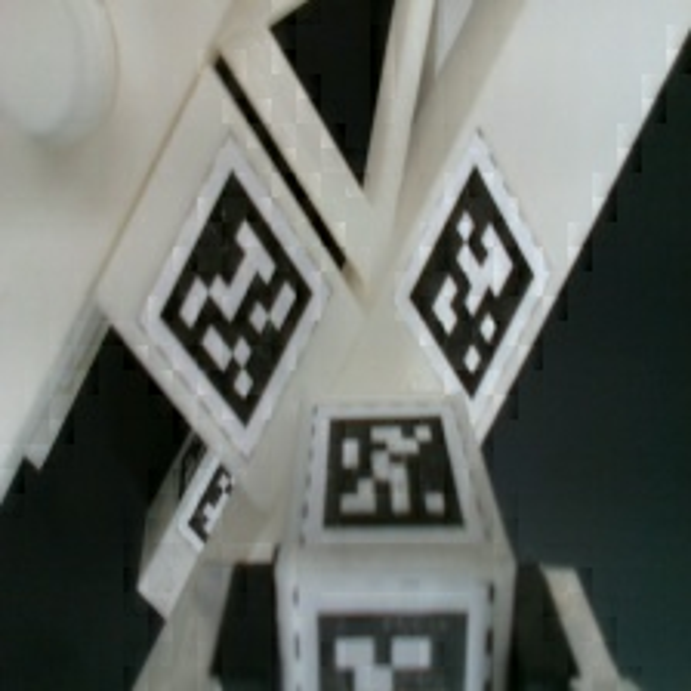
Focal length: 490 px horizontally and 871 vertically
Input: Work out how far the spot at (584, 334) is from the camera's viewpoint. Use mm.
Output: 220 millimetres
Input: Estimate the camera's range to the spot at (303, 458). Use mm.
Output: 74 millimetres
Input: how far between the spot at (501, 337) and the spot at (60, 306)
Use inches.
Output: 3.3 inches
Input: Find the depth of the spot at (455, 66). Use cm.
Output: 11.3 centimetres
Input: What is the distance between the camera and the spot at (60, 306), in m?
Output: 0.083 metres
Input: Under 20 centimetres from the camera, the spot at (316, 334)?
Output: yep
